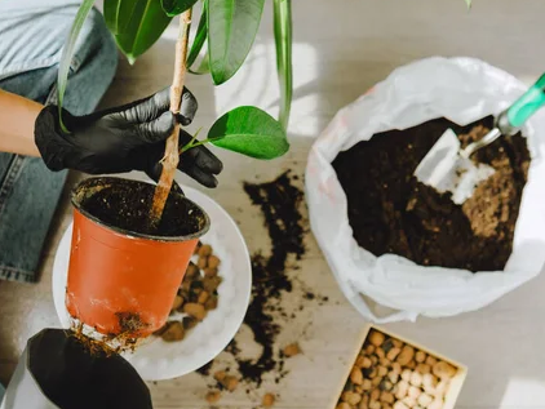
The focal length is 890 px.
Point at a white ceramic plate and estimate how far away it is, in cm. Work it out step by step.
Position in the image: (216, 320)
Endpoints: (63, 325), (249, 269)
Size in pixels = sqrt((249 - 63)^2 + (325 - 269)^2) = 194 px
Real size: about 22.9 cm
Distance from the camera = focal length * real size / size in pixels = 890 * 22.9 / 194 = 105.1 cm
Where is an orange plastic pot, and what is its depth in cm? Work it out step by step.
Position in the image: (127, 263)
Endpoints: (107, 334), (147, 183)
Size in pixels = sqrt((147 - 107)^2 + (334 - 183)^2) = 156 px
Real size: about 14.4 cm
Distance from the camera = focal length * real size / size in pixels = 890 * 14.4 / 156 = 82.2 cm
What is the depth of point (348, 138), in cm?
107.4
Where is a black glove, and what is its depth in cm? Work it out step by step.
Position in the image: (123, 139)
Endpoints: (34, 136), (218, 159)
Size in pixels = sqrt((218 - 34)^2 + (159 - 136)^2) = 185 px
Real size: about 18.8 cm
Distance from the camera = focal length * real size / size in pixels = 890 * 18.8 / 185 = 90.4 cm
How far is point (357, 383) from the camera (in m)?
1.08
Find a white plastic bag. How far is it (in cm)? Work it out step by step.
Position in the image: (407, 111)
Endpoints: (379, 320), (487, 65)
Size in pixels = sqrt((487 - 379)^2 + (320 - 65)^2) = 277 px
Real size: about 33.1 cm
Distance from the camera = focal length * real size / size in pixels = 890 * 33.1 / 277 = 106.4 cm
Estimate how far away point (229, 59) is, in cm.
70.5
